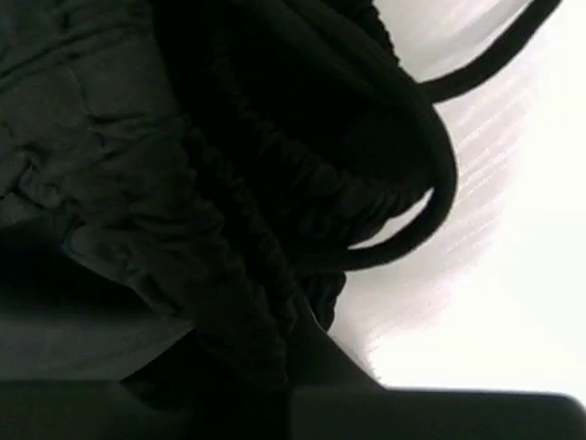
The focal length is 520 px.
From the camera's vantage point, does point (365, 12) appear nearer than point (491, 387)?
Yes

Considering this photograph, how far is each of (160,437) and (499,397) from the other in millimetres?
29

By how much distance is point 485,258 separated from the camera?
0.507ft

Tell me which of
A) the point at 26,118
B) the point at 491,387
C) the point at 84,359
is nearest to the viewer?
the point at 26,118

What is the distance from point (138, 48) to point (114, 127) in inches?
0.52

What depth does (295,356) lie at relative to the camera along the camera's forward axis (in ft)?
0.29

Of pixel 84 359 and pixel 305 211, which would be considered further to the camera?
pixel 84 359

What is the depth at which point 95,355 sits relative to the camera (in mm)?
142

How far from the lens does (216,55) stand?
101mm

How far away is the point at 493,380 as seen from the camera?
0.18 m

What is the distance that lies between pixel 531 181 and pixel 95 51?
0.369ft

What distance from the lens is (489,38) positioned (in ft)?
0.39

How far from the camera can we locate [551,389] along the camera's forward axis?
0.19 meters

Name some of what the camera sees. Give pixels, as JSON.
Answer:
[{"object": "black cord", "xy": [445, 174]}]

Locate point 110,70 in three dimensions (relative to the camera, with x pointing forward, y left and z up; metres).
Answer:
(0.083, 0.029, 0.024)

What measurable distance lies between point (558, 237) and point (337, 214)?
0.08 m

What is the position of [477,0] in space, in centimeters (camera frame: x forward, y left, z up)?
(11.3, -4.0, 4.8)

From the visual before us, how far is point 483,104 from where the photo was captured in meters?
0.13
